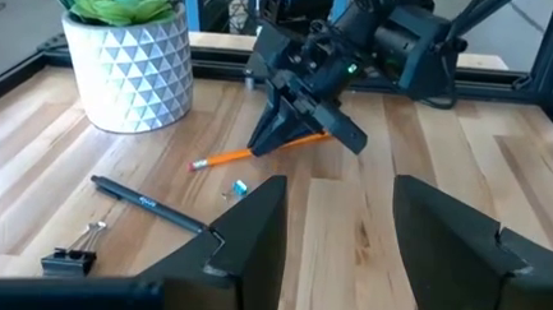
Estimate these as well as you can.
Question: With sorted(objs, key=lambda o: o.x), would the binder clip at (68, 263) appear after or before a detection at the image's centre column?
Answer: Before

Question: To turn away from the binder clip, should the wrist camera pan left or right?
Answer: Right

